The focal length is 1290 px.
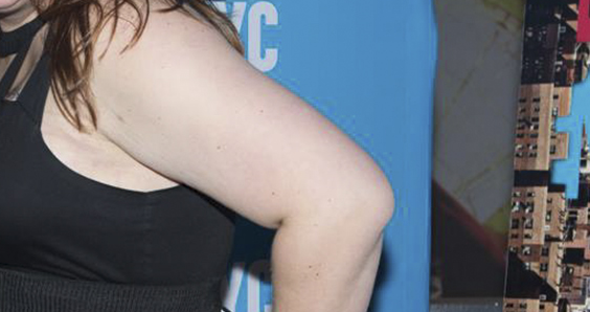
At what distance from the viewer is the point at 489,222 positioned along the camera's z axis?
4.88 meters

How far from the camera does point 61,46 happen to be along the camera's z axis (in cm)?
167

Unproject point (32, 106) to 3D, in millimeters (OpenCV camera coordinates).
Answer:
(-348, -66, 1698)

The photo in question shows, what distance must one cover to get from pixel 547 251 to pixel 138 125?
1.57 m

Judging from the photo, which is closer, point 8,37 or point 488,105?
point 8,37

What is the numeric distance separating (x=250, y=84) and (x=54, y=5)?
0.30 m

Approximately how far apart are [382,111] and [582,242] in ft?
1.80

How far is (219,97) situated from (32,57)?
311 mm

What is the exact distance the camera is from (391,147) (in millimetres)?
2878

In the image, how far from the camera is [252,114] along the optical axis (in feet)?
5.39

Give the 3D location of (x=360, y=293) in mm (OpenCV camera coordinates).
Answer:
(90, 191, 1818)

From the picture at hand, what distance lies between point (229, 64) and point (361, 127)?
1.19 metres

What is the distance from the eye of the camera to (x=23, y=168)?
1680 mm

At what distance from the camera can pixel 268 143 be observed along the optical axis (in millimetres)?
1653

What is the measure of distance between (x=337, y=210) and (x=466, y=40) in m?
3.21

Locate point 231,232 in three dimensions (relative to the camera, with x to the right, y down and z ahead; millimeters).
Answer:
(-92, 112, 1882)

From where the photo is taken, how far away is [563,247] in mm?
2996

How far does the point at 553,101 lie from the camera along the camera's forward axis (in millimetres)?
2995

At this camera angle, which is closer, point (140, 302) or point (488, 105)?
point (140, 302)

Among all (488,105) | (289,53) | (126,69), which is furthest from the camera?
(488,105)

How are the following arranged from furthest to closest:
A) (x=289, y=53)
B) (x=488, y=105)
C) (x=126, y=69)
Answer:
(x=488, y=105), (x=289, y=53), (x=126, y=69)

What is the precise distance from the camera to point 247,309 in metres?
2.75

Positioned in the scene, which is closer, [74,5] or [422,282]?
[74,5]
